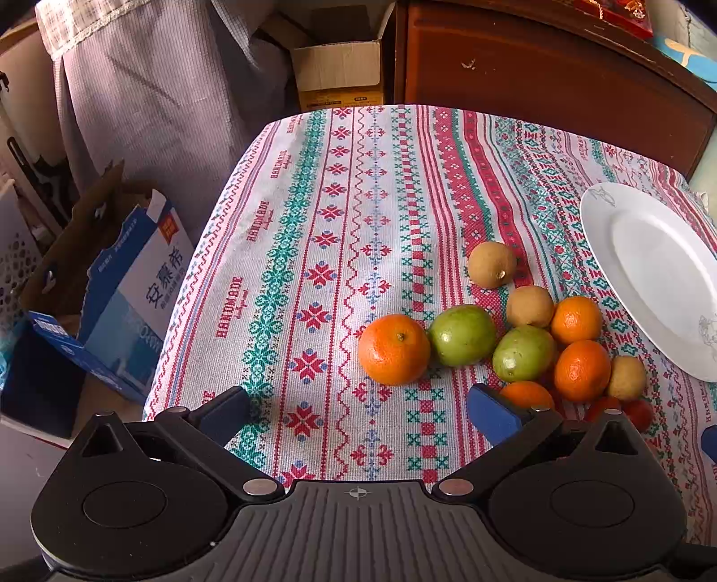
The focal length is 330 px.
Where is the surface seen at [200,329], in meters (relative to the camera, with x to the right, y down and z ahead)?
(-0.090, 0.011, 0.172)

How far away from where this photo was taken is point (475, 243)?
8.24 inches

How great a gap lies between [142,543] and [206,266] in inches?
7.40

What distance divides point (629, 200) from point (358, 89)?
38.6 cm

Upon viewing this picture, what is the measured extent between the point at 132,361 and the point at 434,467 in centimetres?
40.1

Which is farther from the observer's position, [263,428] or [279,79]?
[279,79]

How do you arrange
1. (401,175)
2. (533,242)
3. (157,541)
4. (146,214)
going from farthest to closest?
1. (146,214)
2. (401,175)
3. (533,242)
4. (157,541)

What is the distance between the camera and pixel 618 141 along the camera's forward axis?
28.5cm

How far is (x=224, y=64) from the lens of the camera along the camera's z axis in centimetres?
31.9

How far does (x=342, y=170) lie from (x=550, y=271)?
0.586 feet

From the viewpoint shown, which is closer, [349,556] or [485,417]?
[349,556]

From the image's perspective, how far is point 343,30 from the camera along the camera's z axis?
52.8cm

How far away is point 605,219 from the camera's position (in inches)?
8.65

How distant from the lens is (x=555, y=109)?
0.28 m

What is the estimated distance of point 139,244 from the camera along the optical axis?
346mm

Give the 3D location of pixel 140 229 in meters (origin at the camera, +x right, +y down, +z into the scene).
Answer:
(-0.272, -0.099, 0.342)

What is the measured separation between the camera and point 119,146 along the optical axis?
1.112 ft

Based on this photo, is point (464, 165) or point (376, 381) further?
point (464, 165)

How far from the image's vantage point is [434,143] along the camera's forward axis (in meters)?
0.28

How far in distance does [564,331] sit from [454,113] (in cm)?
24.3

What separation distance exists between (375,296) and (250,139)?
37.5 centimetres

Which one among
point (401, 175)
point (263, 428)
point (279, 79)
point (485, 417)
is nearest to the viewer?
point (485, 417)

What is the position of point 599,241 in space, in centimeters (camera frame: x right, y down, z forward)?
(17.8, -5.0, 19.9)
